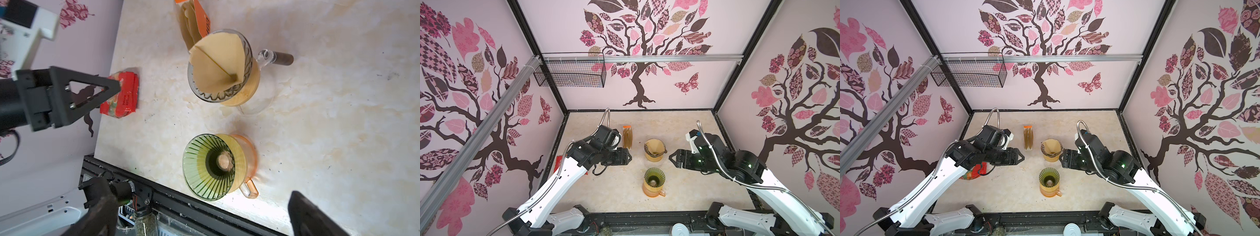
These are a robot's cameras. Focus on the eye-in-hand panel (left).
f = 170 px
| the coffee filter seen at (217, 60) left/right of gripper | right |
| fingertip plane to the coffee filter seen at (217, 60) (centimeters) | 24.0 |
